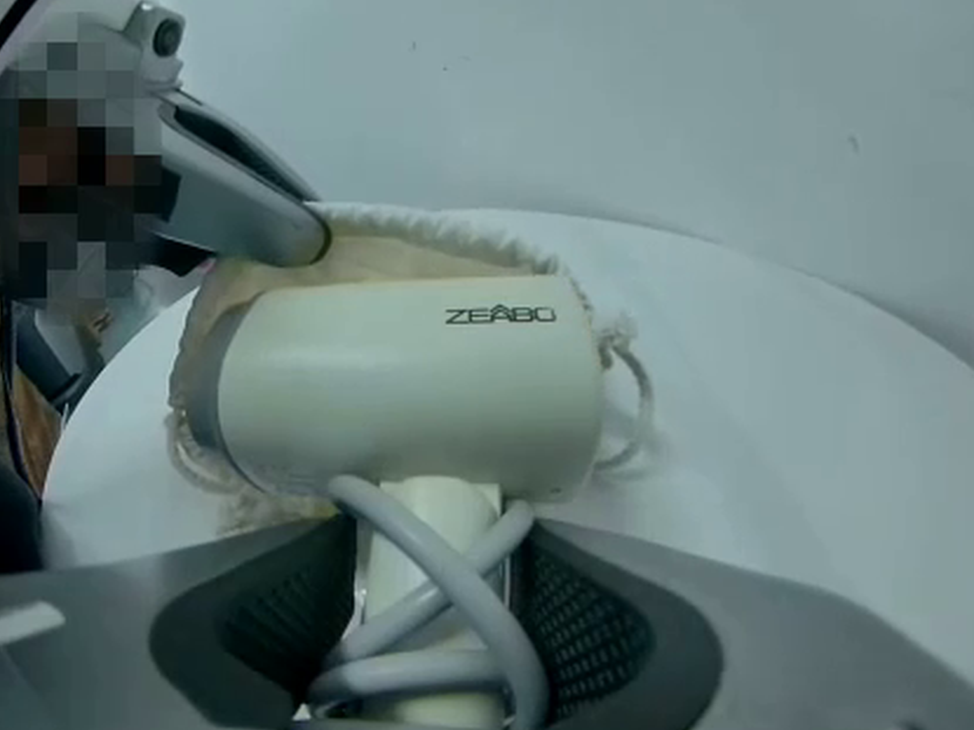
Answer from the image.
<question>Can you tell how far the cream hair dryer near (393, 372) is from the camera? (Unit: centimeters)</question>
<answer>8.7</answer>
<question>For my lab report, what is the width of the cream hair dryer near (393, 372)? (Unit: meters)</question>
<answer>0.054</answer>
